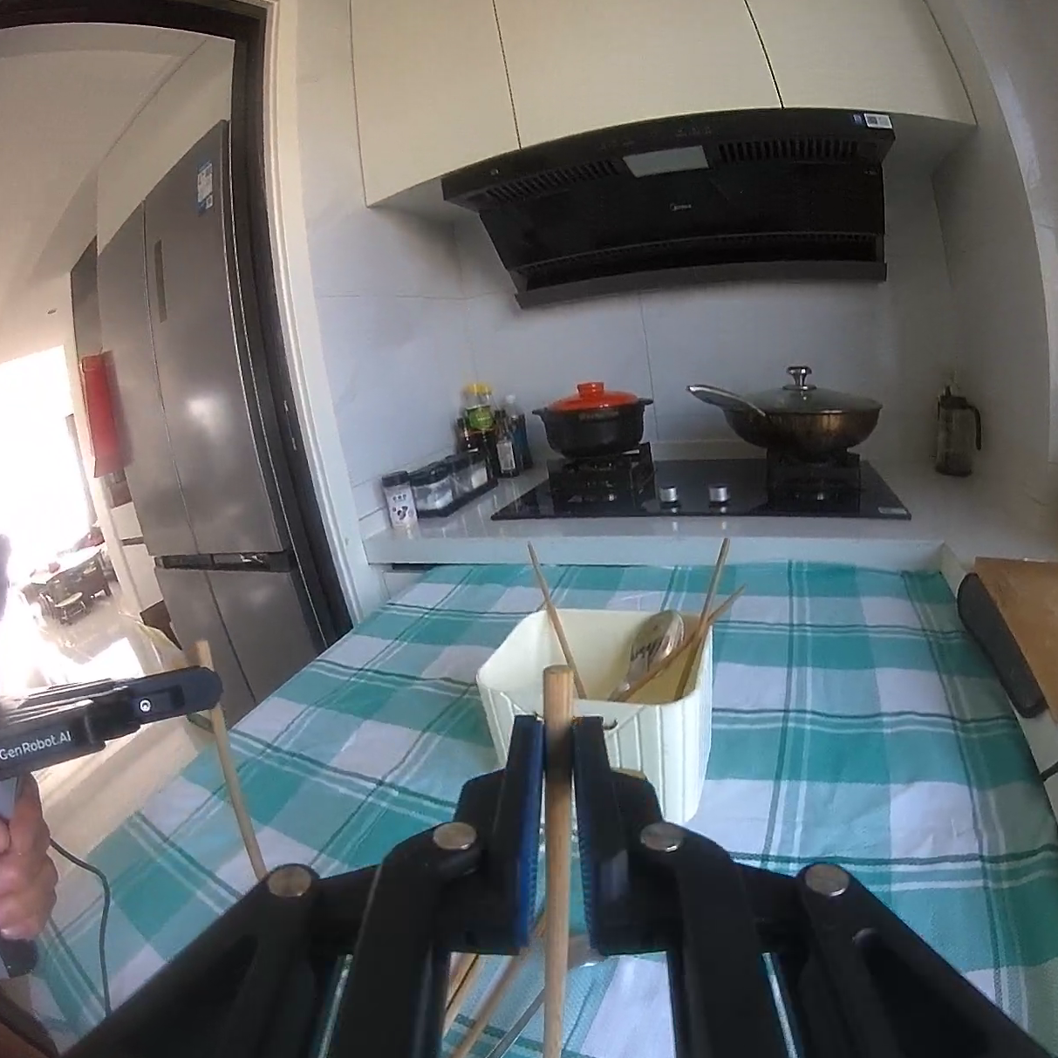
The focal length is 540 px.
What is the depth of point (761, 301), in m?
1.072
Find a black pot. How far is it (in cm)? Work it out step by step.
Position in the image: (608, 431)
Opposite edges: (546, 435), (643, 424)
Span in pixels = √((643 − 546)² + (435 − 424)²) = 98 px
True span ≈ 20.0 cm
Depth = focal length × true span / span in pixels = 540 × 20.0 / 98 = 110.2 cm
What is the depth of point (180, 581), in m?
1.355
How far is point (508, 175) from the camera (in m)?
0.815
